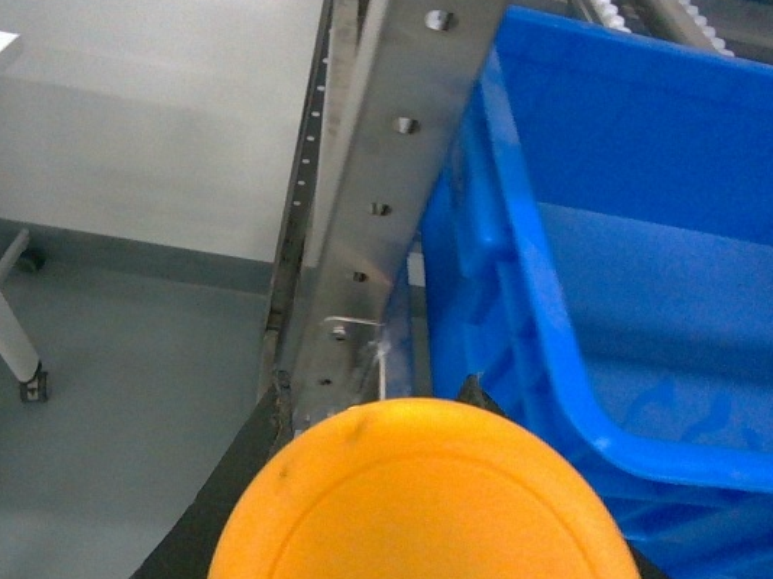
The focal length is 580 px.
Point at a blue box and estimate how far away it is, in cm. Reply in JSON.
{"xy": [600, 245], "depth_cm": 49.9}
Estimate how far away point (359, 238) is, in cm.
31.9
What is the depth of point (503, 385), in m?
0.248
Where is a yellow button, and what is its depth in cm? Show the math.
Pixel: (426, 521)
Edges: (238, 502), (602, 502)
Apparent size = 602 - 238 = 364 px
True size ≈ 4.1 cm
Distance = focal length × true size / apparent size = 580 × 4.1 / 364 = 6.5 cm
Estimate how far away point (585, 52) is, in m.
0.414
